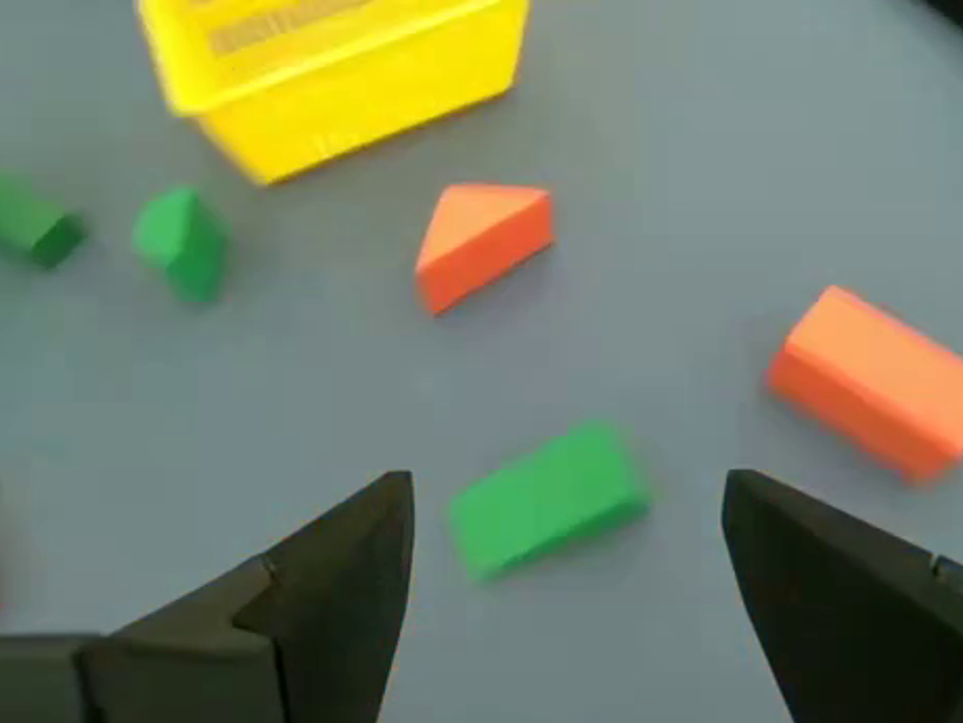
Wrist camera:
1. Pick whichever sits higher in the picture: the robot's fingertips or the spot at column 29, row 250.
In the picture, the spot at column 29, row 250 appears higher than the robot's fingertips.
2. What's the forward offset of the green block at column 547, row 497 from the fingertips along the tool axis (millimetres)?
93 mm from the fingertips.
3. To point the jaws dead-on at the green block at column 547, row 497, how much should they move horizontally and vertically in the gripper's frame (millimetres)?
It's 4 mm right and 54 mm down.
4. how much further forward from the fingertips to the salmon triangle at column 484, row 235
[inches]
6 in or so.
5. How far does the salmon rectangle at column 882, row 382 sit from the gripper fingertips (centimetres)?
roughly 15 cm
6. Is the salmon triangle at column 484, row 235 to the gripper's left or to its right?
Left, no doubt.
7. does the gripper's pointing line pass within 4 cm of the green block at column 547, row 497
no
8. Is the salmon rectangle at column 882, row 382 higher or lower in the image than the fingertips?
In the image, the salmon rectangle at column 882, row 382 appears higher than the fingertips.
